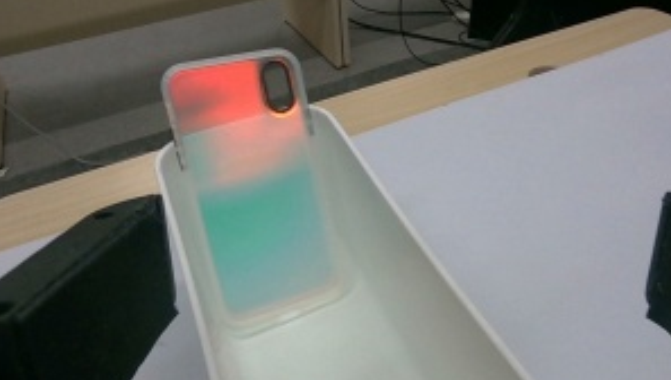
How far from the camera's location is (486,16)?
1.55 metres

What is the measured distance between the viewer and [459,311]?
188 millimetres

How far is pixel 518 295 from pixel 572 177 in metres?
0.12

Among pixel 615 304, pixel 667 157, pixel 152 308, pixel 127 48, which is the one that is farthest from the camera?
pixel 127 48

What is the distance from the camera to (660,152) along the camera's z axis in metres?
0.38

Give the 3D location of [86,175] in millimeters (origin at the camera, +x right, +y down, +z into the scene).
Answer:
(-223, -14, 457)

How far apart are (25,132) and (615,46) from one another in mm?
1814

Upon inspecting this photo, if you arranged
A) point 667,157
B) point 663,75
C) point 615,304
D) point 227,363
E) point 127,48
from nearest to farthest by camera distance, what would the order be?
point 227,363 → point 615,304 → point 667,157 → point 663,75 → point 127,48

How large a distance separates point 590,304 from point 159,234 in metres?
0.28

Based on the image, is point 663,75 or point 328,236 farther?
point 663,75

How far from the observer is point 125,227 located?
0.263 ft

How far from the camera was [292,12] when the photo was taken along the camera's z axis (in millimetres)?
2133

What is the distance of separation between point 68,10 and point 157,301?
5.193ft

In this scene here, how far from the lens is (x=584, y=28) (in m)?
0.60

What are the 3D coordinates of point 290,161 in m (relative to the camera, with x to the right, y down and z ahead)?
(-0.026, -0.017, 0.290)

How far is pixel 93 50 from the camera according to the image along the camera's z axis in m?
2.17

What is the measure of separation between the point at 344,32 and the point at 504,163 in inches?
60.67

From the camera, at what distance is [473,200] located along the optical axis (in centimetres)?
35.6

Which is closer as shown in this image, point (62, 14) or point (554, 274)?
point (554, 274)

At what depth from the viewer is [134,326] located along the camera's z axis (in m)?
0.08

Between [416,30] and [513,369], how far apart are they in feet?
6.82

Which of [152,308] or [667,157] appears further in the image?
[667,157]

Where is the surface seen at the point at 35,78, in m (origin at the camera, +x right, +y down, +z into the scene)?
(-1.189, -0.446, 2.012)
